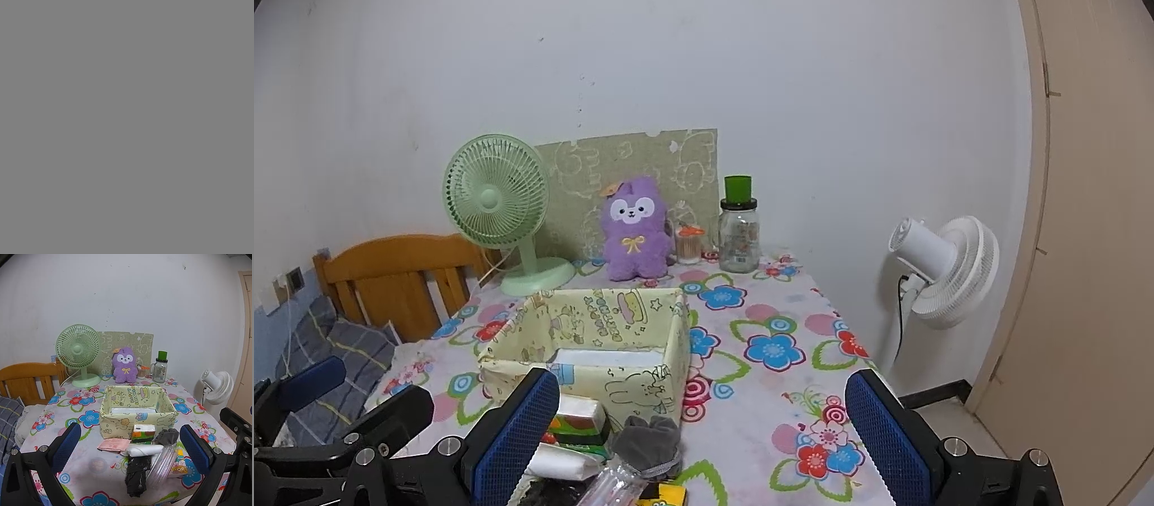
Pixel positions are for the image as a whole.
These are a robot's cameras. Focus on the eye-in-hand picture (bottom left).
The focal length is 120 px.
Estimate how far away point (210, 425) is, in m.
0.367
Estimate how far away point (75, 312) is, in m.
0.563
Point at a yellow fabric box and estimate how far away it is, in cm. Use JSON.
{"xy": [118, 425], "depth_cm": 28.5}
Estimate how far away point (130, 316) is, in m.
0.633
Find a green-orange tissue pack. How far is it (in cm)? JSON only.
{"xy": [143, 433], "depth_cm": 26.4}
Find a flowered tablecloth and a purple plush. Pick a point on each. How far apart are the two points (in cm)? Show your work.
Flowered tablecloth: pixel (82, 457), depth ≈ 24.9 cm
Purple plush: pixel (124, 365), depth ≈ 65.0 cm
Gap in the image plane ≈ 31.8 cm
Depth gap = 65.0 - 24.9 = 40.1 cm
Total distance = sqrt(gap in the image plane^2 + depth gap^2) = sqrt(31.8^2 + 40.1^2) = 51.2 cm
